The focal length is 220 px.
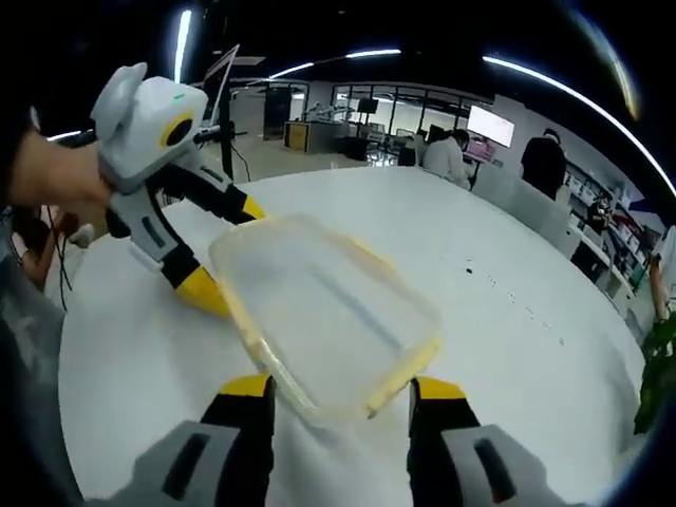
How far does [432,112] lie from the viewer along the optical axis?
146.38 inches

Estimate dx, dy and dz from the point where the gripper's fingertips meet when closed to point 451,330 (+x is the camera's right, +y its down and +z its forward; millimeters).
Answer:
(112, 10, 89)

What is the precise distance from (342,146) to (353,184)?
4415 millimetres

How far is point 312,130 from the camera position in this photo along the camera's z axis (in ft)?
11.92

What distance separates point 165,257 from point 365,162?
14.488 feet

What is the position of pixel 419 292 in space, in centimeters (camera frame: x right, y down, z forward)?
(9.9, 2.6, 26.0)

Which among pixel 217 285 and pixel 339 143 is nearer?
pixel 217 285

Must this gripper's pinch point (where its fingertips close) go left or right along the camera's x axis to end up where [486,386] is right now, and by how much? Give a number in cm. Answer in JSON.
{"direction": "right", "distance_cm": 13.4}

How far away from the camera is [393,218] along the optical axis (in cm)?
41.6

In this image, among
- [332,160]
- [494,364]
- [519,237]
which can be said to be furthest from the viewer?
[332,160]

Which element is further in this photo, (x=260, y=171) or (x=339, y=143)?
(x=339, y=143)

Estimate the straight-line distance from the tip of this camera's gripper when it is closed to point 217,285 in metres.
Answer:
0.12

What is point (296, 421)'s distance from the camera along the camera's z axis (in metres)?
0.13

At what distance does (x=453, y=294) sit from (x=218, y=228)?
364mm

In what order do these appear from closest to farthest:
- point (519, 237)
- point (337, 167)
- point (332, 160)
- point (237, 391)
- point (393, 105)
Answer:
point (237, 391) → point (519, 237) → point (337, 167) → point (332, 160) → point (393, 105)

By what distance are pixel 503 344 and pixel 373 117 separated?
18.823 ft

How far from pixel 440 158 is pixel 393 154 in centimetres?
258.8

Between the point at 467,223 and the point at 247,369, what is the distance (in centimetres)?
54.1

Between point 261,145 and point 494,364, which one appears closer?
point 494,364

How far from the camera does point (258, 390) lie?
0.09 meters

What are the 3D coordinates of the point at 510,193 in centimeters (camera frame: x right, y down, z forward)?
(68.2, -30.7, 65.1)

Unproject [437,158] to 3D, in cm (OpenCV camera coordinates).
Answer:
(97.0, -110.2, 183.7)

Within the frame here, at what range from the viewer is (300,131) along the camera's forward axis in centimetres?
373.6

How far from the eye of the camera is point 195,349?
16.2 cm

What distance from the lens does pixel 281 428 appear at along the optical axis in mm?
127

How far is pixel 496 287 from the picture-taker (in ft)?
0.94

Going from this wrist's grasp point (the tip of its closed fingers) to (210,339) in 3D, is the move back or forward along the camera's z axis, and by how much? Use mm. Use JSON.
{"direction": "forward", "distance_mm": 46}
